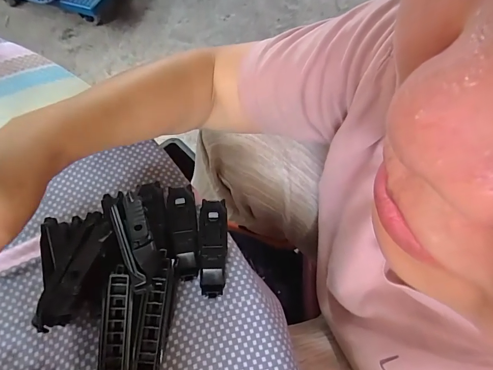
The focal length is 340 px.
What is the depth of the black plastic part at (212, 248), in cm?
26.4
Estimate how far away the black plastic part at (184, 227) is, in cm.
26.9
